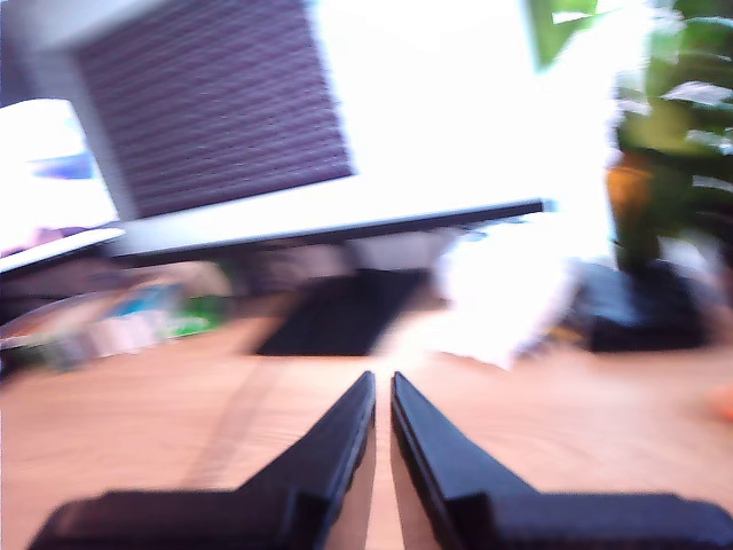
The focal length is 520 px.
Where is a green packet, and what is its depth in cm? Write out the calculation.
Pixel: (202, 314)
Edge pixels: (169, 319), (226, 310)
Size in the image = sqrt((226 - 169)**2 + (319 - 310)**2) = 58 px
True size ~ 8.6 cm
Distance = focal length * true size / size in the image = 520 * 8.6 / 58 = 77.1 cm
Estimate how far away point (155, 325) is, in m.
0.718
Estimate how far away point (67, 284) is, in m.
0.881
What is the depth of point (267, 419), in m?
0.477
